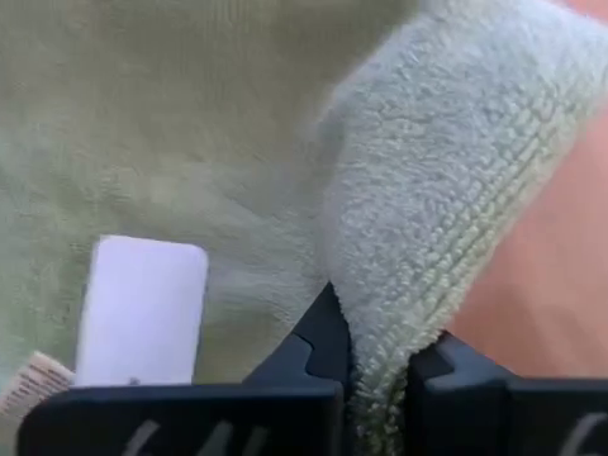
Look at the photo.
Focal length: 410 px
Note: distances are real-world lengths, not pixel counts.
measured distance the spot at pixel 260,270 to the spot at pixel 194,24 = 3.5 inches
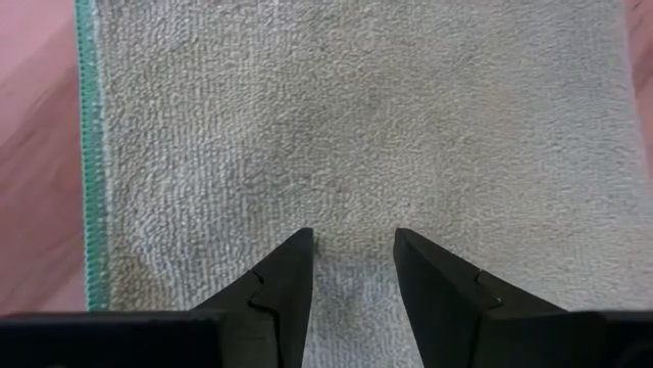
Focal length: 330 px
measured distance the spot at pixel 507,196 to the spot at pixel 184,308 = 5.1 inches
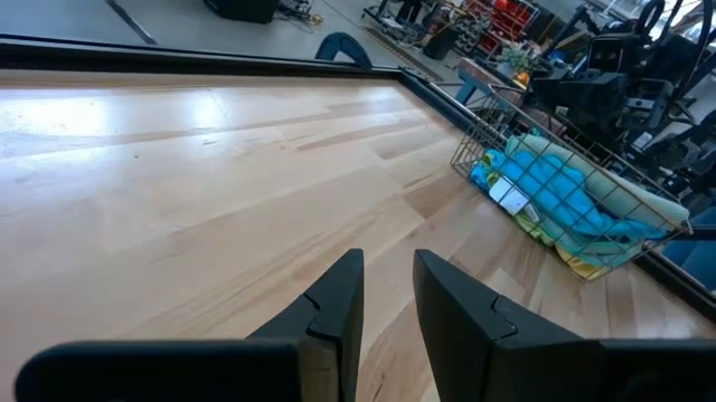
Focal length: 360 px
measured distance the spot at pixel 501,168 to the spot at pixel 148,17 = 105.0 inches
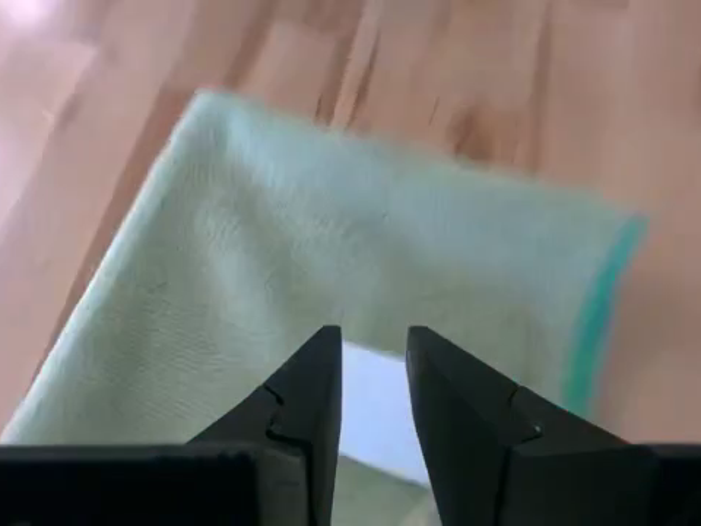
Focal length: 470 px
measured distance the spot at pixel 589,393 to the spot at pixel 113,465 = 7.2 inches
